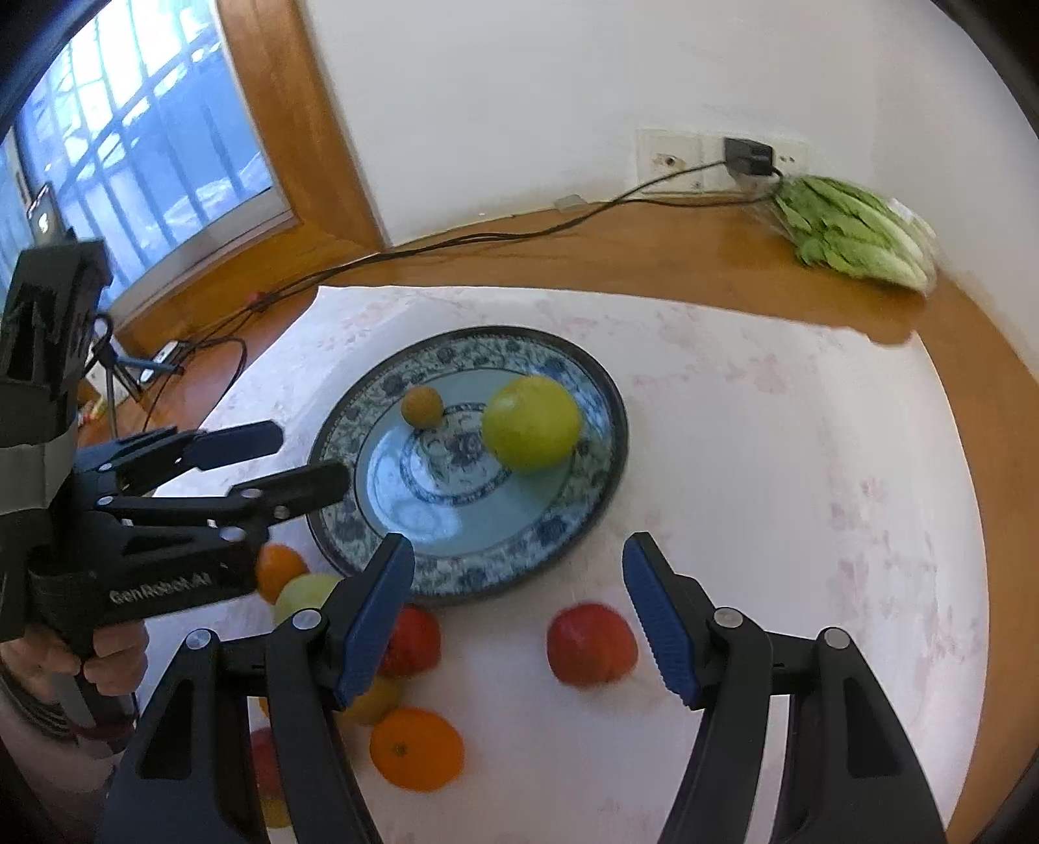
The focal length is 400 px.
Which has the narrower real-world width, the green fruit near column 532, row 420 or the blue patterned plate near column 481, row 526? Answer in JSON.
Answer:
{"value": "green fruit"}
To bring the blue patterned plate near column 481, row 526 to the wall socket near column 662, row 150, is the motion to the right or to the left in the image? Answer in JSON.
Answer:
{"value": "right"}
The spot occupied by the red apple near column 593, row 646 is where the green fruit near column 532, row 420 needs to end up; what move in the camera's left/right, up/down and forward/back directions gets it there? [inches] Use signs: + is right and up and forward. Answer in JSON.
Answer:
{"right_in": 0.8, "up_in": -3.0, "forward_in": -1.8}
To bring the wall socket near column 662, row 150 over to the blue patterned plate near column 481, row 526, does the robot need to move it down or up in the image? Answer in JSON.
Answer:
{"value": "down"}
